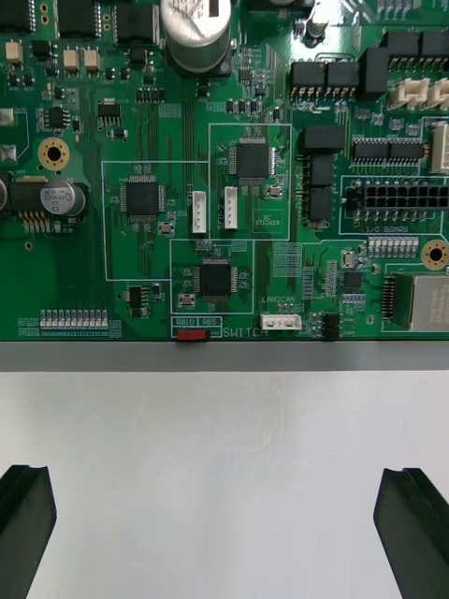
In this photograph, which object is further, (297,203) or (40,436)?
(40,436)

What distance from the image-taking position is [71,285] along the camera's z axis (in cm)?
11.8

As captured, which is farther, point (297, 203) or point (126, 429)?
point (126, 429)

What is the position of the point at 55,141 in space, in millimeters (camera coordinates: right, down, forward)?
(-50, -49, 112)

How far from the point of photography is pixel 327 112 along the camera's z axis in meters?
0.11

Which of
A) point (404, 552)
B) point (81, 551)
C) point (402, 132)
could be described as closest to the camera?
point (404, 552)

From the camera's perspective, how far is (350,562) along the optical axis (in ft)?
0.88

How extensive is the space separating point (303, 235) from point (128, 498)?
250 millimetres

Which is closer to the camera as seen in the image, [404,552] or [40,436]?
[404,552]

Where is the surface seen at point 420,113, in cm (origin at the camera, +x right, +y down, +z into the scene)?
(6.1, -5.7, 11.0)

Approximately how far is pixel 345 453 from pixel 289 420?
50 millimetres

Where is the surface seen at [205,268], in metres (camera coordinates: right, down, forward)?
(-0.004, -0.010, 0.116)

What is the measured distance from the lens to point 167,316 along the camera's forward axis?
0.12 meters

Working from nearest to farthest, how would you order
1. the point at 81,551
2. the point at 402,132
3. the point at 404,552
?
the point at 404,552
the point at 402,132
the point at 81,551

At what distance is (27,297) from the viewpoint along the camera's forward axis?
0.387 ft

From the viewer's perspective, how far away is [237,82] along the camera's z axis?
4.30 inches

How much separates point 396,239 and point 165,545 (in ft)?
0.90

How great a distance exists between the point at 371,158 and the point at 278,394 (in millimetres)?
192

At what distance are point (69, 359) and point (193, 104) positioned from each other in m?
0.09

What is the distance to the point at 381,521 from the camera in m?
0.10

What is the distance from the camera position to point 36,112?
0.11 meters

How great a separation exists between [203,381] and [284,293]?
165mm

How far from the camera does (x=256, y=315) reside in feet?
0.39
